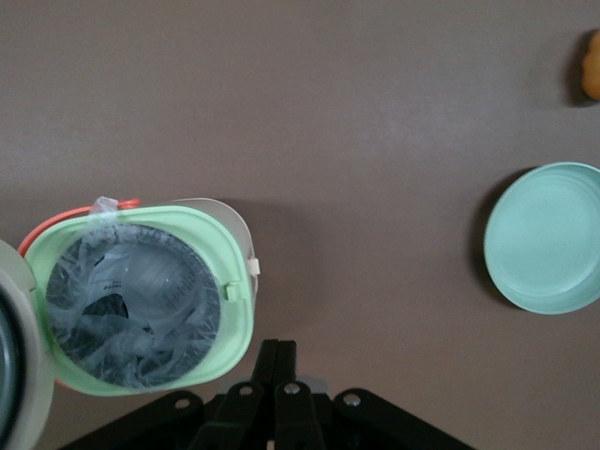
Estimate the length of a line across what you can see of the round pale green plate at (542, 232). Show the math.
Actual span ~ 19.6 cm
Opposite edges: (541, 166), (541, 313)
Span in the image = 313 - 166 = 147 px
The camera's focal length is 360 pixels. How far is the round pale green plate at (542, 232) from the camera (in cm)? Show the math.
Depth = focal length * actual span / span in the image = 360 * 19.6 / 147 = 48.0 cm
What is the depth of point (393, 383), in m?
0.506
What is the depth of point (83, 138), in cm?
43.4
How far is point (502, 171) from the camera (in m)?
0.466
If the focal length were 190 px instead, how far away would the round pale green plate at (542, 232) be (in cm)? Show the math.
Depth = focal length * actual span / span in the image = 190 * 19.6 / 147 = 25.3 cm
